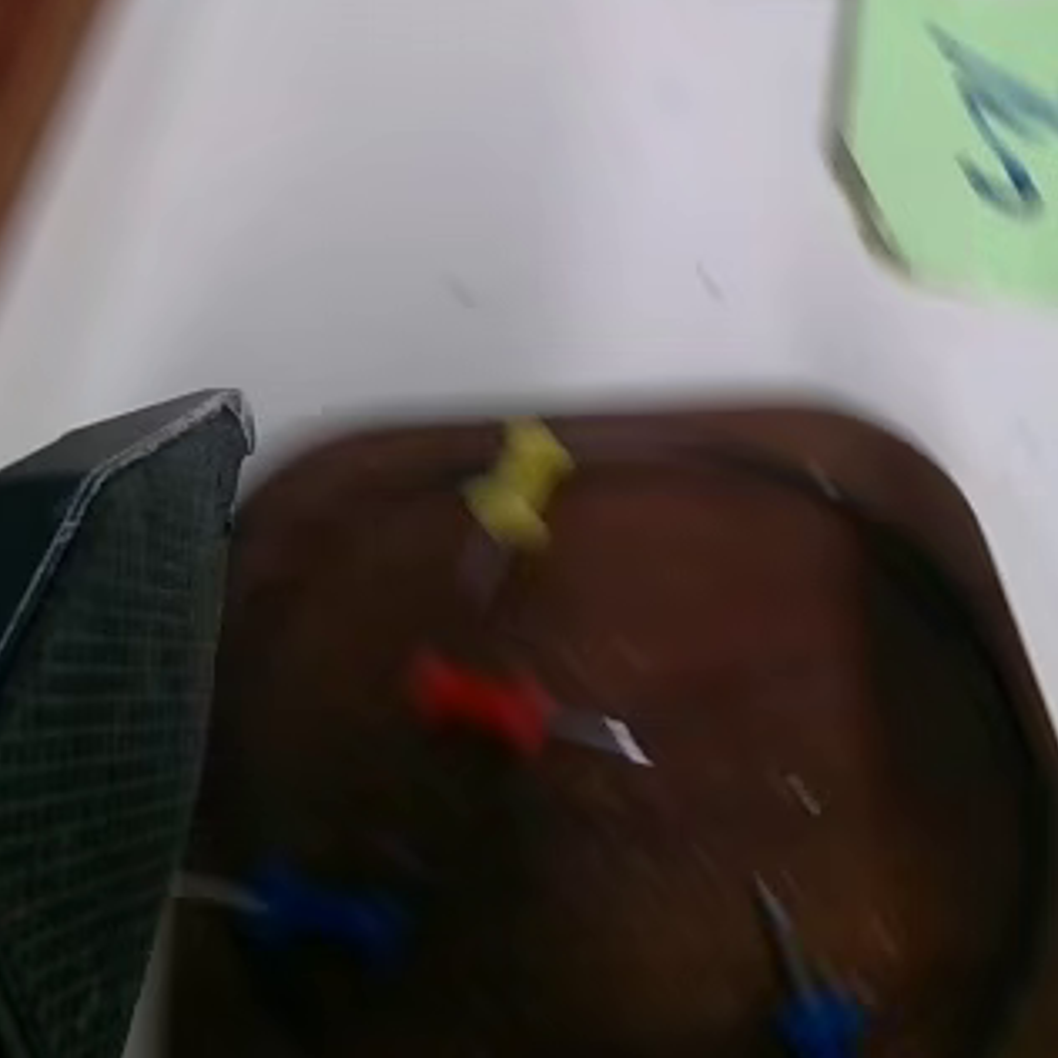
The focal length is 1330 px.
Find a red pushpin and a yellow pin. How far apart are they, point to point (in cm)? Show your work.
Red pushpin: pixel (510, 711), depth ≈ 15.1 cm
Yellow pin: pixel (510, 497), depth ≈ 16.7 cm
Gap in the image plane ≈ 2.3 cm
Depth gap = 16.7 - 15.1 = 1.6 cm
Total distance = √(gap in the image plane² + depth gap²) = √(2.3² + 1.6²) = 2.8 cm
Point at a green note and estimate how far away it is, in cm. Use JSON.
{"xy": [999, 118], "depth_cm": 23.5}
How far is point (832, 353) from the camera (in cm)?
20.0
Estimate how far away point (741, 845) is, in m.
0.144
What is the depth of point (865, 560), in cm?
16.5
